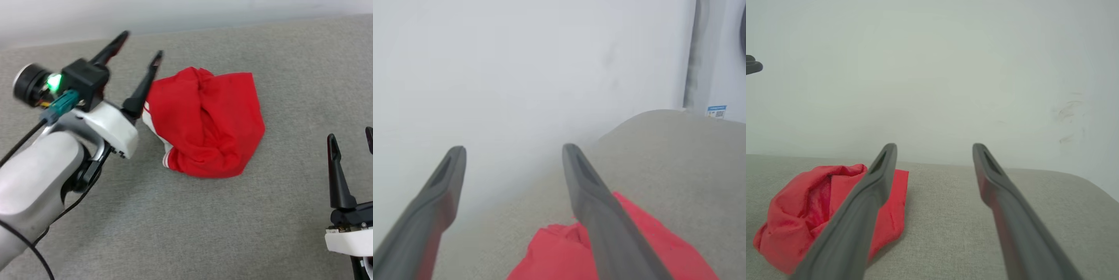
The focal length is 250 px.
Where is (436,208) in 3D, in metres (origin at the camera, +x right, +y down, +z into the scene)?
(-0.038, 0.021, 0.071)

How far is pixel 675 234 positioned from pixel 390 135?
46.3 cm

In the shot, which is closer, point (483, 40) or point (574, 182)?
point (574, 182)

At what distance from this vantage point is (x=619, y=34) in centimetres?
64.8

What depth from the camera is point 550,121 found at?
600 millimetres

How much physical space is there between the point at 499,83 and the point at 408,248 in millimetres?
460

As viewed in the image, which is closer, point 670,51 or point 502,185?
point 502,185

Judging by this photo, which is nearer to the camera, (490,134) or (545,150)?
(490,134)

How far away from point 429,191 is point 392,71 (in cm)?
39.3

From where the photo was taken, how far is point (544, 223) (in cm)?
37.6

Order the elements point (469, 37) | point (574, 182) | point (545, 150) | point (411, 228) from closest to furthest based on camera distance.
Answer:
point (411, 228) < point (574, 182) < point (469, 37) < point (545, 150)

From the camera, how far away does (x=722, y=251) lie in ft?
1.029

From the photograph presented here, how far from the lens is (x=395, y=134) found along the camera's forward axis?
1.299 ft

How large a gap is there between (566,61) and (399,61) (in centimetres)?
35.1

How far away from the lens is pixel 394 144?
40.0 cm

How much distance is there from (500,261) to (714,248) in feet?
0.874

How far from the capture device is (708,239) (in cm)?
32.8

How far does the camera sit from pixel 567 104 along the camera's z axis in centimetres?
61.8

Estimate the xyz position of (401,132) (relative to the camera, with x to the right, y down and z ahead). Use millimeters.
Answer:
(-280, -14, 402)

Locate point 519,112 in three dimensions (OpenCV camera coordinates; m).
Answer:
(-0.090, -0.061, 0.540)

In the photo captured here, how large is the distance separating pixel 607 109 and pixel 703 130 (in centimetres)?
23.3

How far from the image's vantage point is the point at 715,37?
86.9 cm

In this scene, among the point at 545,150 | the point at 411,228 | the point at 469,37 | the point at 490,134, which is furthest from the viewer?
the point at 545,150
